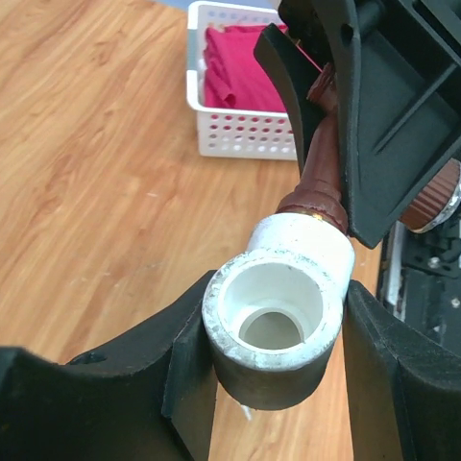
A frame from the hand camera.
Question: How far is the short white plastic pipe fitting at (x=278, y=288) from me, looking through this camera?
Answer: 113 mm

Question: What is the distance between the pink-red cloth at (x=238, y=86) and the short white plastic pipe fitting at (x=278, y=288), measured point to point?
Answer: 422 mm

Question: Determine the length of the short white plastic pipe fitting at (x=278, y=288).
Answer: 56 mm

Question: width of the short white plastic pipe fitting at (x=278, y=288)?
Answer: 37 mm

